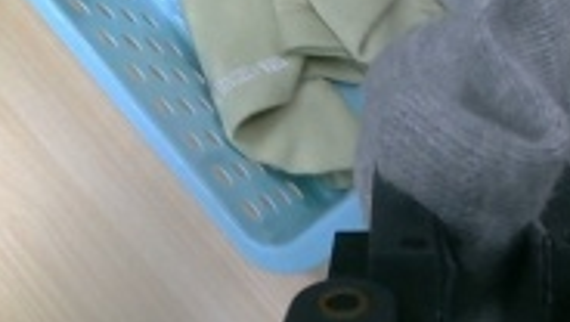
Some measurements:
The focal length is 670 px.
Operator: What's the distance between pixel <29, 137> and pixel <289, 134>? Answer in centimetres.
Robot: about 13.2 cm
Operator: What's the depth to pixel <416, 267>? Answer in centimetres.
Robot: about 7.8 cm
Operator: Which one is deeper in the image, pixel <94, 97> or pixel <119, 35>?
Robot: pixel <94, 97>
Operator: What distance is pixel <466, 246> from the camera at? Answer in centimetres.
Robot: about 9.1 cm
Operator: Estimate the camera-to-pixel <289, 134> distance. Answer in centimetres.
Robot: about 26.2 cm
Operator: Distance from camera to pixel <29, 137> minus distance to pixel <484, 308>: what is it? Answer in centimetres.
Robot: about 23.0 cm
